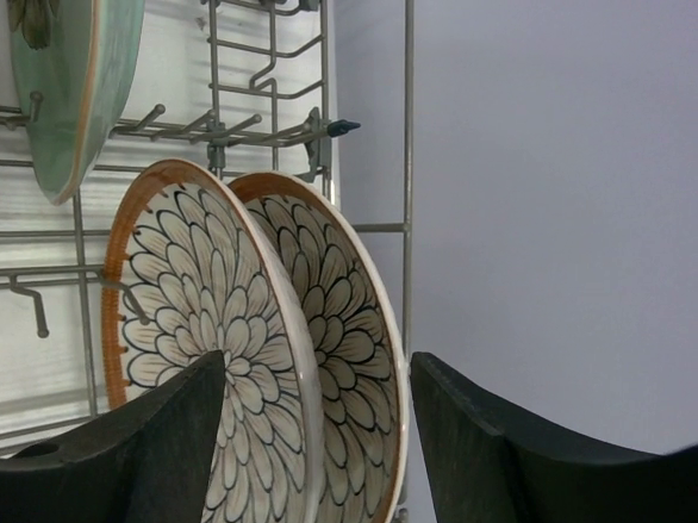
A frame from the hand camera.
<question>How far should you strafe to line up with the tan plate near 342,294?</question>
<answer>right 1.2 centimetres</answer>
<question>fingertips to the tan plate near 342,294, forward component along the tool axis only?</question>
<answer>6.6 centimetres</answer>
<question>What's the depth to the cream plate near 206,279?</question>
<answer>24.1 centimetres</answer>
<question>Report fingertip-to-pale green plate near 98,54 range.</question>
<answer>11.0 centimetres</answer>
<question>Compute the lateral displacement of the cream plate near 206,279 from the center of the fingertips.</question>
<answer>left 5.7 centimetres</answer>
